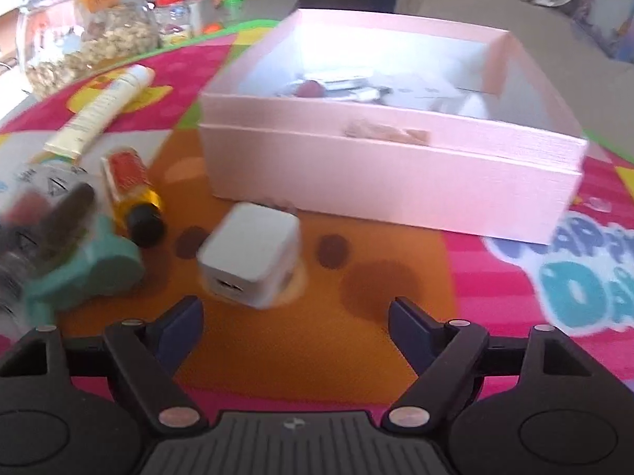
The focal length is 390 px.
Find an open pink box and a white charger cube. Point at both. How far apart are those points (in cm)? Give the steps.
Open pink box: at (394, 166), depth ≈ 18.3 cm
White charger cube: at (249, 262), depth ≈ 16.6 cm
Gap across the image ≈ 8.0 cm
Depth gap = 18.3 - 16.6 = 1.7 cm
Total distance = sqrt(gap across the image^2 + depth gap^2) = sqrt(8.0^2 + 1.7^2) = 8.2 cm
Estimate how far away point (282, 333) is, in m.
0.16
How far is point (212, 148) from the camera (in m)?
0.21
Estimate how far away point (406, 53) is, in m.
0.32
